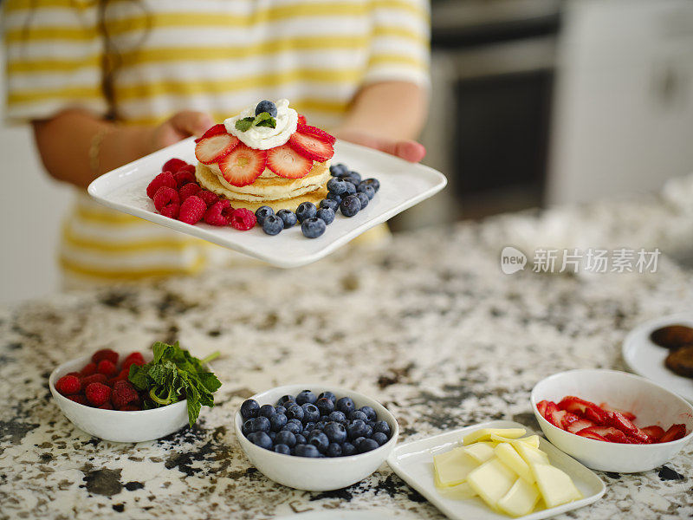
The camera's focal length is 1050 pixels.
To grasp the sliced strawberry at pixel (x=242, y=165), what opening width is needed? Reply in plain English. Probably around 30 mm.
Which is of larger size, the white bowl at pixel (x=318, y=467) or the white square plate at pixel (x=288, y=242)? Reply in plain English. bigger is the white square plate
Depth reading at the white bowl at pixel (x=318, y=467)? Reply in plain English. It's roughly 754 mm from the lens.
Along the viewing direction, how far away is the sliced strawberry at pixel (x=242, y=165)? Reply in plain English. Roughly 791 mm from the viewpoint.
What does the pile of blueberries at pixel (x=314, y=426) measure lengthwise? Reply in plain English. About 109 mm.
